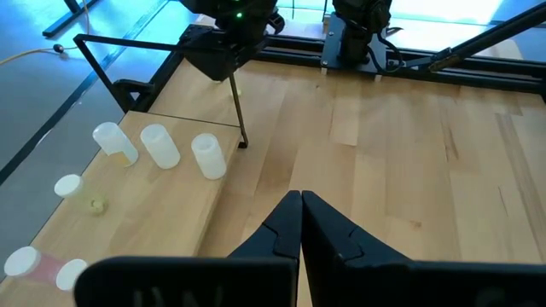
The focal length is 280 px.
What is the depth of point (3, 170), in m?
1.485
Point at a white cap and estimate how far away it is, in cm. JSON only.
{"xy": [21, 263], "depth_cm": 25.4}
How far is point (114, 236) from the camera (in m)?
0.329
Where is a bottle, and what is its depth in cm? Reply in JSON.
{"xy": [108, 136], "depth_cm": 34.4}
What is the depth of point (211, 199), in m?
0.354
